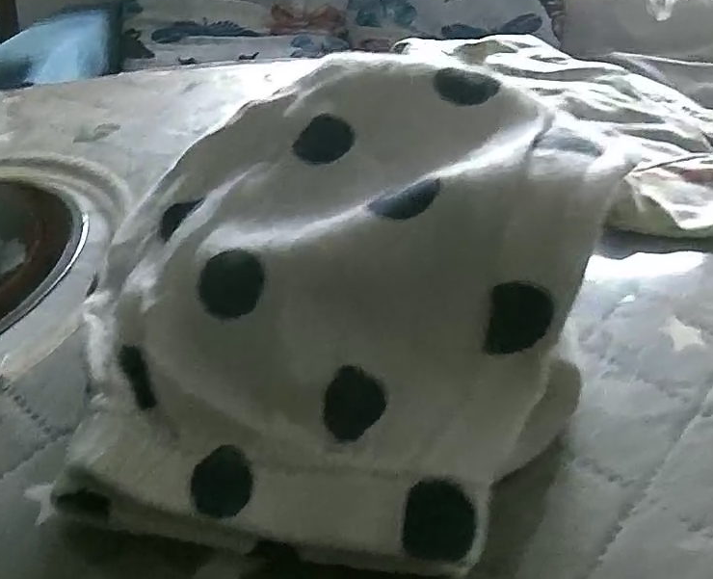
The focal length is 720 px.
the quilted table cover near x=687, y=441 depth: 226 mm
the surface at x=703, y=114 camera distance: 530 mm
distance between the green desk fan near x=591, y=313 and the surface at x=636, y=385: not visible
